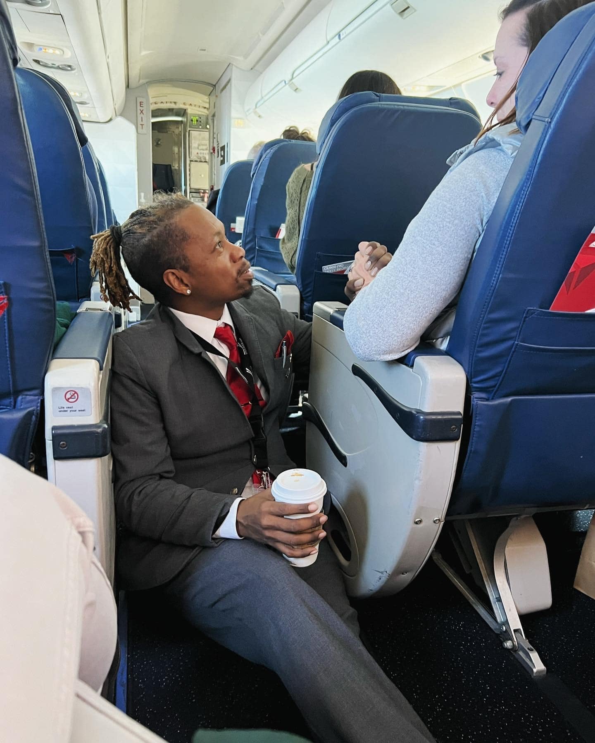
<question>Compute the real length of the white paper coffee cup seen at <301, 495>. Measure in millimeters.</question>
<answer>About 123 mm, I think.</answer>
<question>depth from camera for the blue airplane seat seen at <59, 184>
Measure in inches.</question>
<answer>The camera is 55.2 in from the blue airplane seat seen at <59, 184>.</answer>
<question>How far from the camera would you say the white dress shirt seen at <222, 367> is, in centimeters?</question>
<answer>Looks like 116.4 cm.</answer>
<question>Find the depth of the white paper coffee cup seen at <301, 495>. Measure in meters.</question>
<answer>Roughly 0.928 m.</answer>
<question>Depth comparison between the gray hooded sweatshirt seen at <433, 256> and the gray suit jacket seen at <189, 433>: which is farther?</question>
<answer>That would be the gray suit jacket.</answer>
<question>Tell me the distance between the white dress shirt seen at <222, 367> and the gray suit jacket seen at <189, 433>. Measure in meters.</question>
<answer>I'd say 0.125 m.</answer>
